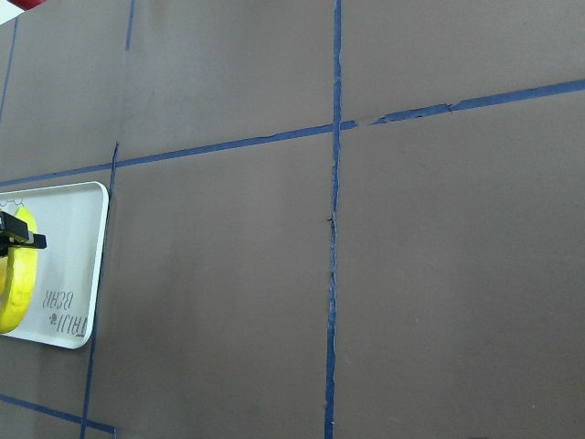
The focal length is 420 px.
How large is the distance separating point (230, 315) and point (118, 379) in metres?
0.220

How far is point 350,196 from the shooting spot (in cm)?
48.0

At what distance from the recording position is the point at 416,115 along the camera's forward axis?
45.9 cm

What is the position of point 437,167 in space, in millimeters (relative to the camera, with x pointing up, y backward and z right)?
(52, -438, 149)

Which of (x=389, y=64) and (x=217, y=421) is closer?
(x=389, y=64)

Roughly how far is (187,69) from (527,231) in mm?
519

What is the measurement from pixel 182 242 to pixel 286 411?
0.265 meters

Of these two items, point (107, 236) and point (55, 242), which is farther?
point (55, 242)

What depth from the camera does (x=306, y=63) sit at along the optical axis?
0.542m

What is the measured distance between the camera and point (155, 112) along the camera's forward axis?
0.672 m

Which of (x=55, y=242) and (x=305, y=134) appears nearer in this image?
(x=305, y=134)

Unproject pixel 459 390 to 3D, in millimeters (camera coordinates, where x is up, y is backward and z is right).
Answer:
(-161, -393, 154)

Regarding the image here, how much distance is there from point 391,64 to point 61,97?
25.77 inches

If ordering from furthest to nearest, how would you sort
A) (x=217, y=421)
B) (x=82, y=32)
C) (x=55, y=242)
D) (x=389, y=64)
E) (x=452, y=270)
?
(x=82, y=32) > (x=55, y=242) > (x=217, y=421) > (x=389, y=64) > (x=452, y=270)

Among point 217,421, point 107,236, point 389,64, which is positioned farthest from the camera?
point 107,236

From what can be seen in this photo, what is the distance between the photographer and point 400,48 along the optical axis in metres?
0.481

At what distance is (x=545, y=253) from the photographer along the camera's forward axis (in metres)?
0.378

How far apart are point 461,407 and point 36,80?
0.959 m

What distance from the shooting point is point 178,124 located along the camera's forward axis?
2.101ft

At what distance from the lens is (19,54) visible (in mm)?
932

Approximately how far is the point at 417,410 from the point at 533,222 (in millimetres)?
208

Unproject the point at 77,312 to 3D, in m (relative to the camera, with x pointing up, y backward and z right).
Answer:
(-0.152, -0.681, -0.349)

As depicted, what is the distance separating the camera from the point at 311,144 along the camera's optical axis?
51.8cm
